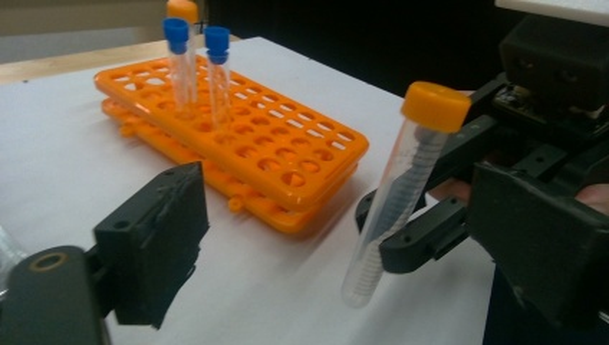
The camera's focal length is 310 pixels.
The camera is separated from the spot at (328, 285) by 8.7in.
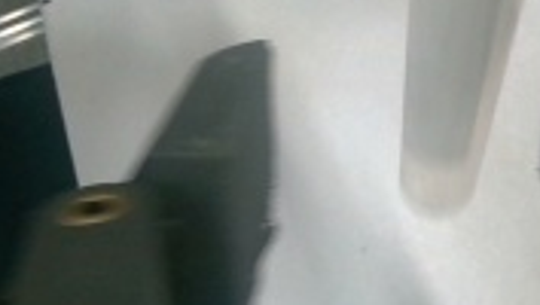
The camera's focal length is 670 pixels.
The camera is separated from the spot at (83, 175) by 8.5in.
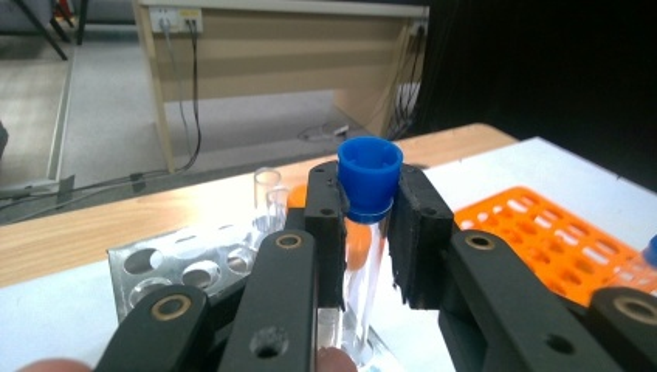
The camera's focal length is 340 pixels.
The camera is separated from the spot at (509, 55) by 47.3in.
